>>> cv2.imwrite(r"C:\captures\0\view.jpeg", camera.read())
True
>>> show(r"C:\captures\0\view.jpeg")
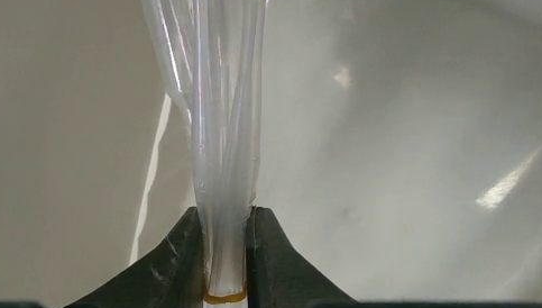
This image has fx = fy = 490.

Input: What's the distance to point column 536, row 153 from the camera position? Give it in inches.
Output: 7.7
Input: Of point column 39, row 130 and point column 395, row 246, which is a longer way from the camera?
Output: point column 395, row 246
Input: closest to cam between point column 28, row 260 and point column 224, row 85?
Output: point column 224, row 85
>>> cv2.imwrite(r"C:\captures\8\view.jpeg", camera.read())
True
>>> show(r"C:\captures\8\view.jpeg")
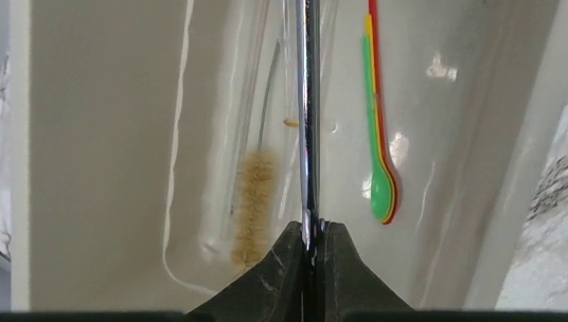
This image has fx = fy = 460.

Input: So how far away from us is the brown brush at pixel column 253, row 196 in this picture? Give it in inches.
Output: 13.2
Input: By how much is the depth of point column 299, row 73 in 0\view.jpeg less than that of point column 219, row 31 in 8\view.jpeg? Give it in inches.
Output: 3.7
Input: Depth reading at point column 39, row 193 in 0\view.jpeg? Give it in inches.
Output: 6.3
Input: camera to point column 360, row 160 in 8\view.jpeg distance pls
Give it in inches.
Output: 12.1
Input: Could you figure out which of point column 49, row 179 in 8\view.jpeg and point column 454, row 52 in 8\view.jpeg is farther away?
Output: point column 454, row 52 in 8\view.jpeg
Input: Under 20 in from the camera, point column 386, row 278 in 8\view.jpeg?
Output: Yes
